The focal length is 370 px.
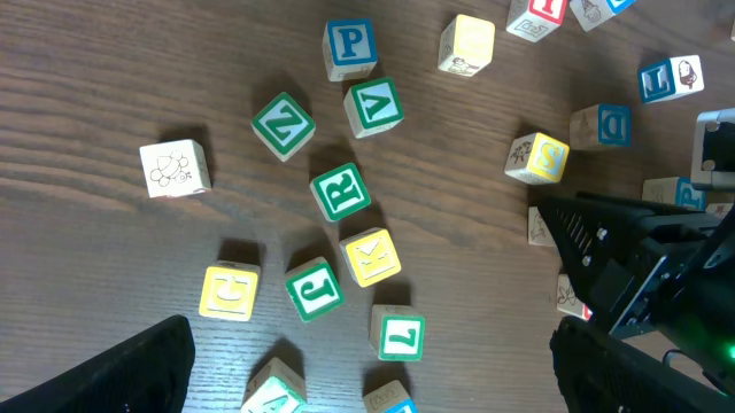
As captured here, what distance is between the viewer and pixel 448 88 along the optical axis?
0.290 meters

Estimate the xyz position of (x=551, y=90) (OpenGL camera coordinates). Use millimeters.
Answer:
(152, 98, -310)

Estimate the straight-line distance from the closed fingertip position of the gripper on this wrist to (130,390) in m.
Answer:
0.052

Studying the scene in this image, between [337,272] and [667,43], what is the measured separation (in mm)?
363

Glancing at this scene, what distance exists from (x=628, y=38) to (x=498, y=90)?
0.463 feet

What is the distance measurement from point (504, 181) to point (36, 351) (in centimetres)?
34.0

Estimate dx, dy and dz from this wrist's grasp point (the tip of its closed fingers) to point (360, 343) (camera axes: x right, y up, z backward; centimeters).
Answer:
(-0.6, -6.6, -17.7)

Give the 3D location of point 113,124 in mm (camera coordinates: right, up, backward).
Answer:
(-166, 53, -239)

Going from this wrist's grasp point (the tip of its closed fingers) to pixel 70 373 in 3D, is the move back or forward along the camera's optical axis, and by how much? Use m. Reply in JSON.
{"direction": "back", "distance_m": 0.029}

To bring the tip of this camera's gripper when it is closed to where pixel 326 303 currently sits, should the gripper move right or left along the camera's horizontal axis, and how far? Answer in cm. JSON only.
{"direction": "left", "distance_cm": 2.7}

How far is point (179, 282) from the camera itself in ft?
0.808

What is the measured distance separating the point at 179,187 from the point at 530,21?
0.275 meters

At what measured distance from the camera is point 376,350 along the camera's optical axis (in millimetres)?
256

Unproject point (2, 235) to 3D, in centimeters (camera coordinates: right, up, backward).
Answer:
(-22.4, -1.8, -22.5)

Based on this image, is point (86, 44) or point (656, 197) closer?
point (86, 44)

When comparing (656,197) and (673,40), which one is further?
(673,40)

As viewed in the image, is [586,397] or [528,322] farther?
[528,322]

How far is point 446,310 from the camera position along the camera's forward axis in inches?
11.29

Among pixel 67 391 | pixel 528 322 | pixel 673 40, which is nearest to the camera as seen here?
pixel 67 391

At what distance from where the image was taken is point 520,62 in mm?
304

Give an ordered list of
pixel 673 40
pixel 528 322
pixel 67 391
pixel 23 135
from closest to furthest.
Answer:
1. pixel 67 391
2. pixel 23 135
3. pixel 528 322
4. pixel 673 40

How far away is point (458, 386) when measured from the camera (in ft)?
0.945

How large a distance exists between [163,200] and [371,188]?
14.1 cm

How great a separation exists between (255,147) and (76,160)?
0.362ft

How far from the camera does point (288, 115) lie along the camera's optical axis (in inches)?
9.20

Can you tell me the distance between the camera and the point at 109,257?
23.7 centimetres

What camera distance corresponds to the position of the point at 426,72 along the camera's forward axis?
28.6cm
